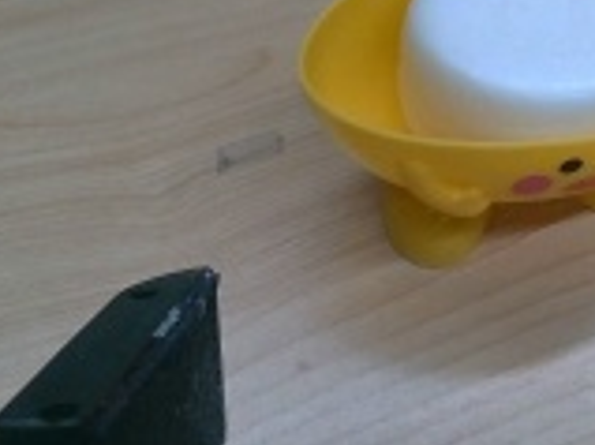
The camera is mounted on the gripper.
Comparing point x=248, y=222 and the white round foam puck located at x=529, y=31, the smaller distance from the camera belongs to the white round foam puck located at x=529, y=31.
From where the picture was taken, point x=323, y=443 is about 0.197 m away.
The distance between the lens and the small yellow plastic duck-faced bowl located at x=507, y=170 is 0.184 m.
The estimated depth of point x=417, y=315 from the camera is 0.217 m.
The distance between the lens and point x=559, y=274 is 0.223 m.
The distance from the camera to point x=102, y=383 is 0.074 m.
The distance between the lens and point x=20, y=237 is 0.238 m.
